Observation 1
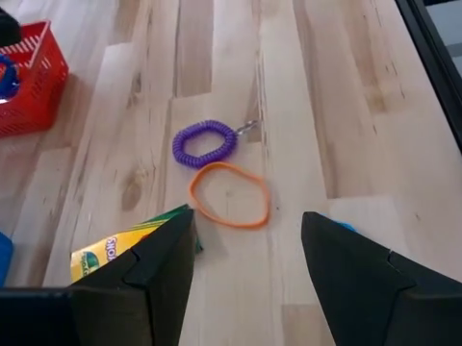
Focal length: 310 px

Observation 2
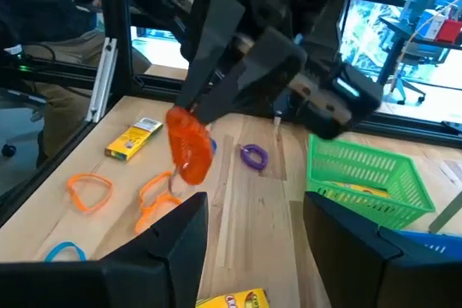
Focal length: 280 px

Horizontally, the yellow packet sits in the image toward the left.
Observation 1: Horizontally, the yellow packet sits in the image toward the left.
